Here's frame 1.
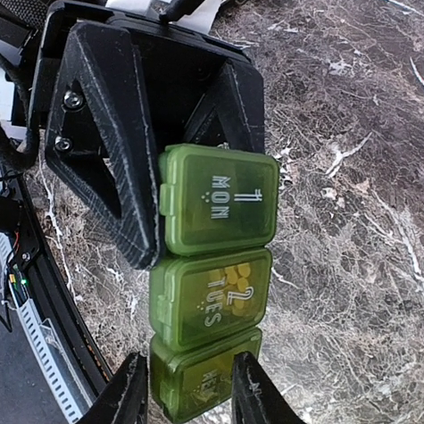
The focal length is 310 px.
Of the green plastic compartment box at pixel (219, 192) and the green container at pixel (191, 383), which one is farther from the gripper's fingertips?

the green plastic compartment box

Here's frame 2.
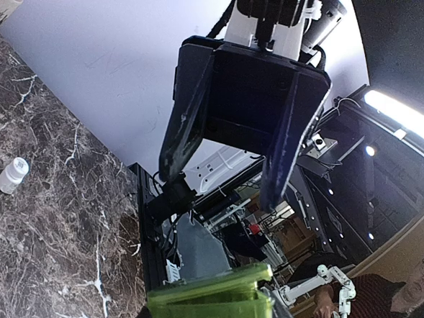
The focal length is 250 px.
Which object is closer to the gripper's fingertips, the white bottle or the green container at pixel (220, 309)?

the green container

